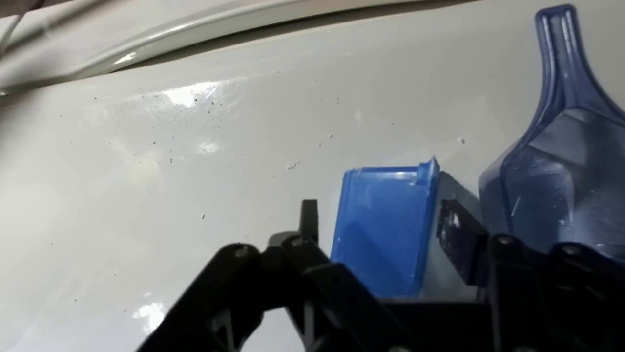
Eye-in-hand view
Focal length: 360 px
the cup at pixel (390,234) camera distance (cm)	17.8
Euclidean the cup at pixel (390,234)–the washer at pixel (185,171) (cm)	15.6
range to the washer at pixel (185,171) (cm)	25.7
camera proximity point (362,218) vs point (135,309)	point (362,218)
point (268,137) depth value (cm)	24.7
closest between point (411,268) and point (365,90)	point (411,268)
